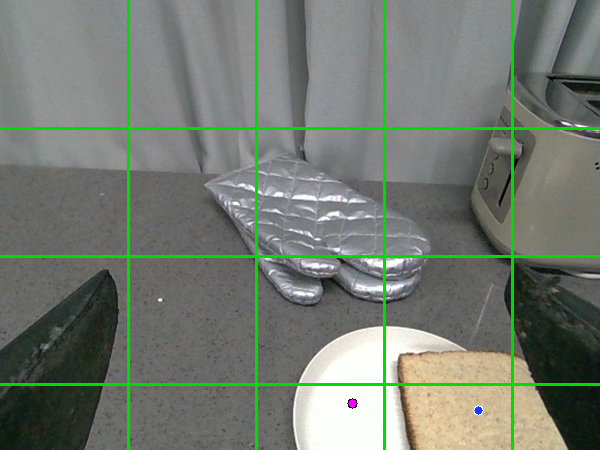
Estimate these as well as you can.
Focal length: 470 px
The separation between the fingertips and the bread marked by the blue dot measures 35 centimetres.
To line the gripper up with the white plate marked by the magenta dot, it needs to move 7 centimetres to the right.
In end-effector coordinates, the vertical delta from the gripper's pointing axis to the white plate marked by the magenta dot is 28 centimetres down.
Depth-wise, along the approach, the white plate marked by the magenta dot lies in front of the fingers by 17 centimetres.
